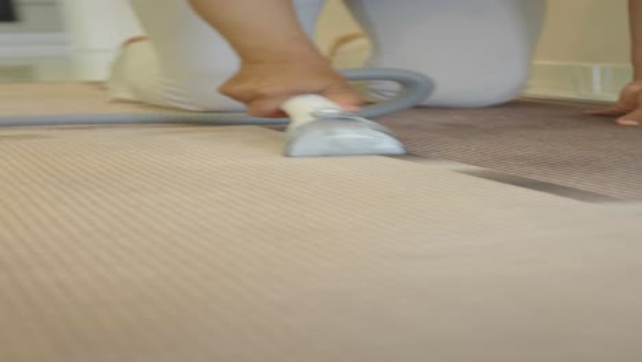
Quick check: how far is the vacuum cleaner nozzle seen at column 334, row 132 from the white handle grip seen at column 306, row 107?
0.04 m
